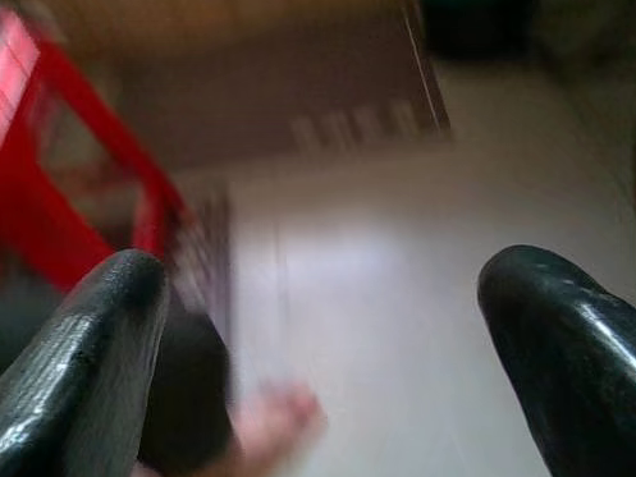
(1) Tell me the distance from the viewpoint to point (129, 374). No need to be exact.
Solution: 8 cm
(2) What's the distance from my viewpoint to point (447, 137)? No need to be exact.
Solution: 95 cm
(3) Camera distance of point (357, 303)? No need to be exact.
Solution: 80 cm
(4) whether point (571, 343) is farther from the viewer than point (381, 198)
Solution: no
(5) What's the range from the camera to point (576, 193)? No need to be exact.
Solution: 85 cm
